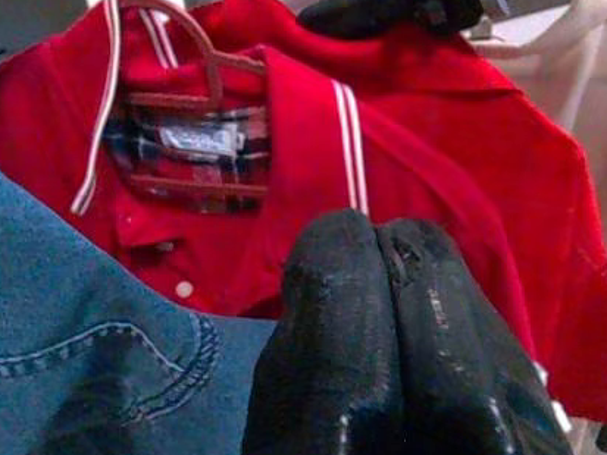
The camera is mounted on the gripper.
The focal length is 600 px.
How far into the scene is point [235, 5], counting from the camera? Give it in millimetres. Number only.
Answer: 363
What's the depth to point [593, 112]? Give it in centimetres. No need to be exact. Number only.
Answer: 42
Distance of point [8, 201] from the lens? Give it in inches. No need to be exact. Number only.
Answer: 8
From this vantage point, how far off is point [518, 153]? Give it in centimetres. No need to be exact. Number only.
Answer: 37
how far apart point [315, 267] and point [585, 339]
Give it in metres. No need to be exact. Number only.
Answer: 0.44
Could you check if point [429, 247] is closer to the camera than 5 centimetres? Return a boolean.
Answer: false
